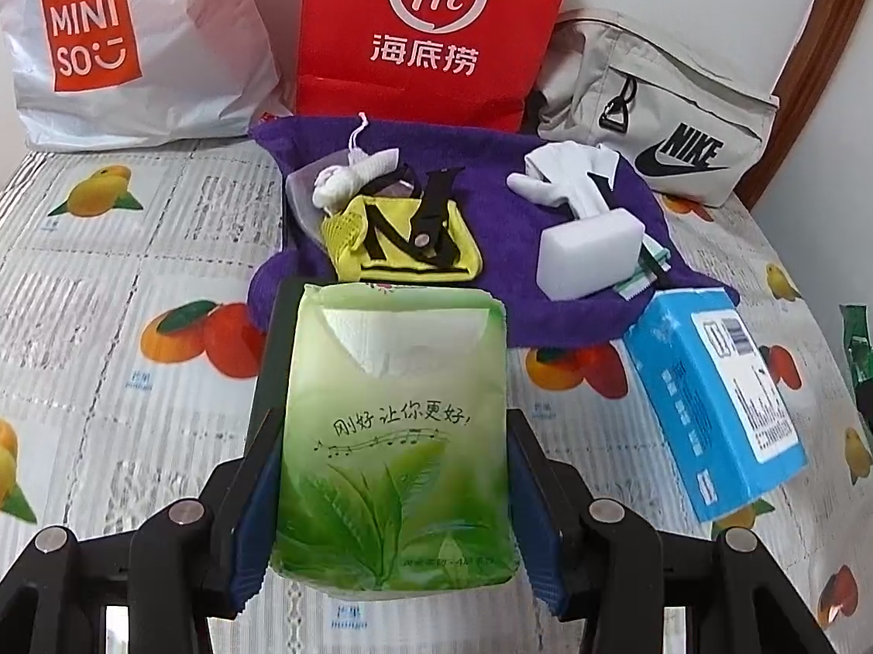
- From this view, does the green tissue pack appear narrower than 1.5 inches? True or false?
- False.
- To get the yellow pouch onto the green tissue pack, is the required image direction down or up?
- Down.
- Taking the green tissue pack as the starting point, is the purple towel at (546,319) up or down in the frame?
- Up.
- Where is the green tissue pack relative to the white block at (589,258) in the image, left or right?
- Left.
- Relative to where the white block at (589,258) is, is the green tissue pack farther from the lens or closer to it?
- Closer.
